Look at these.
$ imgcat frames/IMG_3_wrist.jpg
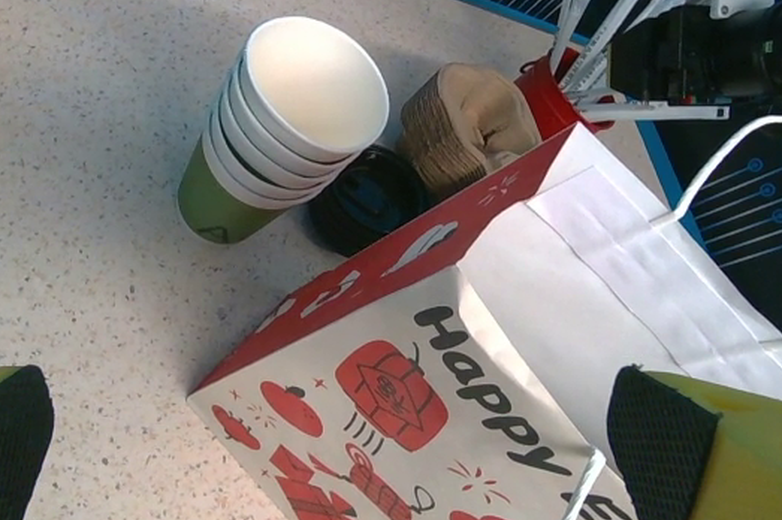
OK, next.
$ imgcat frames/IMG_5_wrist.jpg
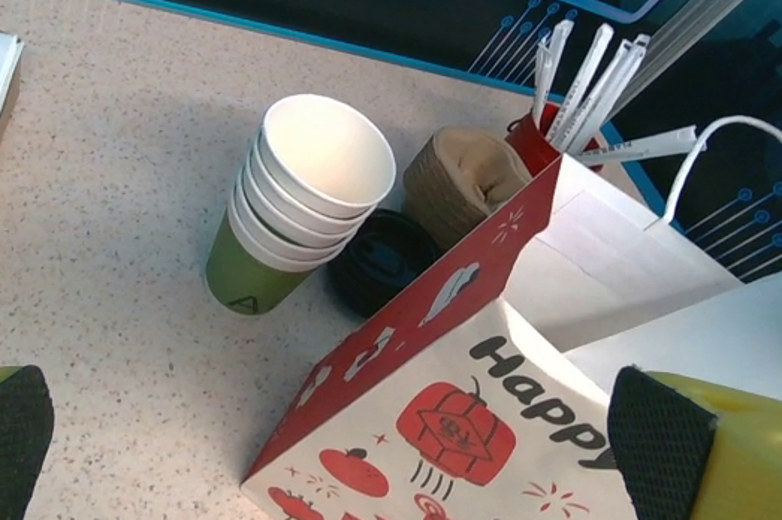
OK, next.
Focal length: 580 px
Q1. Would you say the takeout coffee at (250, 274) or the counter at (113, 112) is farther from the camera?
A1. counter

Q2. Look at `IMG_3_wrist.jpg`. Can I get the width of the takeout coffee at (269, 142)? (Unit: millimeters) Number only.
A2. 81

